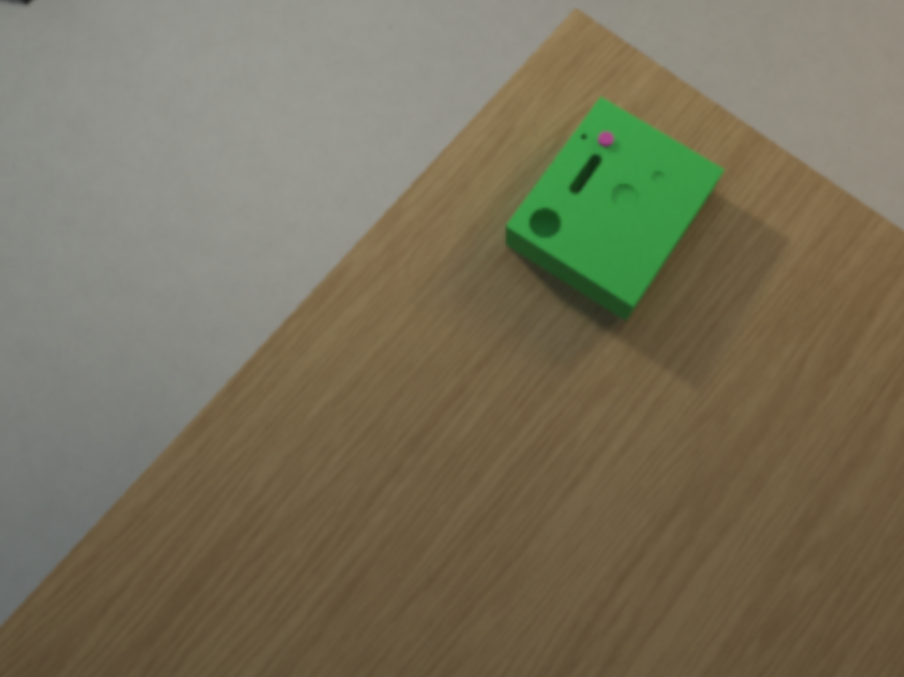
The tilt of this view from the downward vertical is 15 deg.
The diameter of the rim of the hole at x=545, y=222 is 40 mm.
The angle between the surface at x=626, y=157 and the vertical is 90 deg.
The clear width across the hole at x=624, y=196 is 33 mm.
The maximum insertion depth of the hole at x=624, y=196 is 5 mm.
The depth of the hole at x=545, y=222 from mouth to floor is 28 mm.
